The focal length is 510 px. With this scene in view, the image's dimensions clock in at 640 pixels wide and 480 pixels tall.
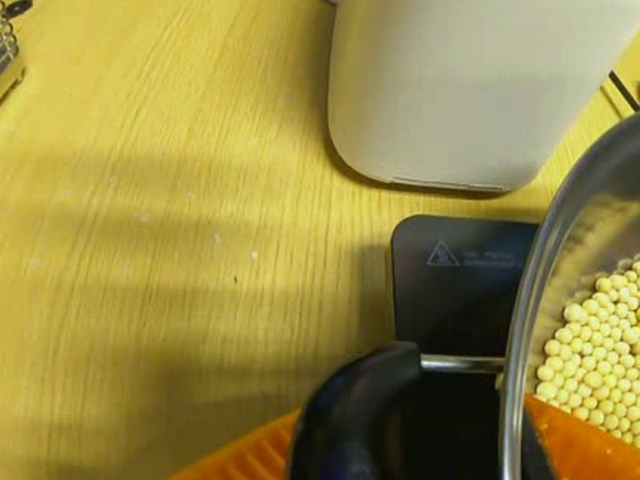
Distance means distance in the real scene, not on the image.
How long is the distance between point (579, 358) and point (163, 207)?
217 mm

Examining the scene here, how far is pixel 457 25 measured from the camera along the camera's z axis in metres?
0.175

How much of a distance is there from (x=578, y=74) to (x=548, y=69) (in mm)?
17

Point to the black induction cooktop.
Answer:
(462,265)

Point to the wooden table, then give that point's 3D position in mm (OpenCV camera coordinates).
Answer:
[47,271], at (-143, 22, 235)

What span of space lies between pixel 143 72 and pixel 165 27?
0.198 feet

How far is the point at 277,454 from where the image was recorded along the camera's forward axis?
114 millimetres

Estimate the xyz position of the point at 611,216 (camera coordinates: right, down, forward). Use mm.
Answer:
(114, -9, 177)

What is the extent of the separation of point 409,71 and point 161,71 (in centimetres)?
19.4

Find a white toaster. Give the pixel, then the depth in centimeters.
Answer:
(485, 24), 17.4 centimeters

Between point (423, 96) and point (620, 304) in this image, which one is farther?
point (423, 96)

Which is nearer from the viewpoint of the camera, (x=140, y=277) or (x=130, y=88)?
(x=140, y=277)

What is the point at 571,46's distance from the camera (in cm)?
18.2

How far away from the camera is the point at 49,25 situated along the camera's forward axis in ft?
1.082

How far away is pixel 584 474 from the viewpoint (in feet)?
0.290

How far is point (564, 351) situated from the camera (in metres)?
0.169

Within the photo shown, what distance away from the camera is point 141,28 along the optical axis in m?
0.339

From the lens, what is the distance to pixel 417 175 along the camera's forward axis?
276 mm

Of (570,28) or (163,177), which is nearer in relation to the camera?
(570,28)

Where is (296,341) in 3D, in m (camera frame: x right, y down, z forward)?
(-0.013, 0.055, 0.238)
